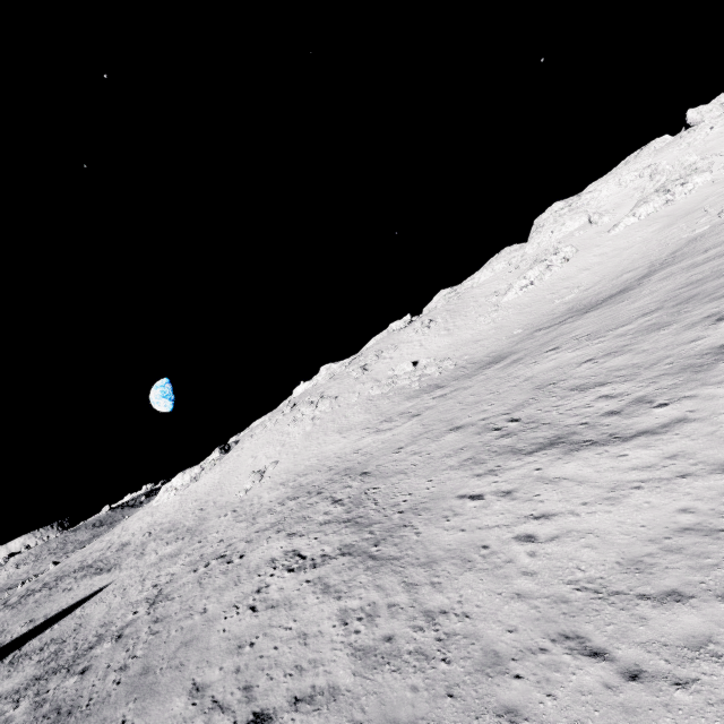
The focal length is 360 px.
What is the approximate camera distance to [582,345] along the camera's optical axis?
23.5m

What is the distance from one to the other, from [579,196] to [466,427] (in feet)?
205

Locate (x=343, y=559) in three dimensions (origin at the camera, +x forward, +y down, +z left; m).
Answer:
(15.11, 8.24, 0.78)

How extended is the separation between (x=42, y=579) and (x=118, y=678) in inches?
2042

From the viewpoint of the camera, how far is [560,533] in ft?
35.1

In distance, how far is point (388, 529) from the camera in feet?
50.9

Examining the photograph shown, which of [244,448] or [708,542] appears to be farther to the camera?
[244,448]

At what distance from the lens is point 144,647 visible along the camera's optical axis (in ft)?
53.6

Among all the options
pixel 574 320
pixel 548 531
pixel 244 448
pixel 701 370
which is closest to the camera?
pixel 548 531

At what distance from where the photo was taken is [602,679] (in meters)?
6.78

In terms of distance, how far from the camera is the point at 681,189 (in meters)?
43.9

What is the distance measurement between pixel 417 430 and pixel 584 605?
1780 cm

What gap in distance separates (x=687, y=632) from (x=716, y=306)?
17.7 metres

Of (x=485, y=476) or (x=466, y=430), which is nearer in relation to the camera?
(x=485, y=476)

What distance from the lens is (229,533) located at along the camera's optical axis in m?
28.4

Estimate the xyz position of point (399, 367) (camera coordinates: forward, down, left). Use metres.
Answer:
(45.69, 0.64, -4.78)

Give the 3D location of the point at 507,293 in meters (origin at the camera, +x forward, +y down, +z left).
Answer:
(50.84, -9.61, -20.42)

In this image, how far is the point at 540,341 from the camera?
31297 mm

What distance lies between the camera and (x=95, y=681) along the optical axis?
1562 centimetres

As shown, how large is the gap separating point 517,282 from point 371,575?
4682cm

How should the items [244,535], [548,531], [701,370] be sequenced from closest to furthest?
[548,531] → [701,370] → [244,535]

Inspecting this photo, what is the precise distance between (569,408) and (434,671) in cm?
1287

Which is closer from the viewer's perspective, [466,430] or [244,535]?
[466,430]
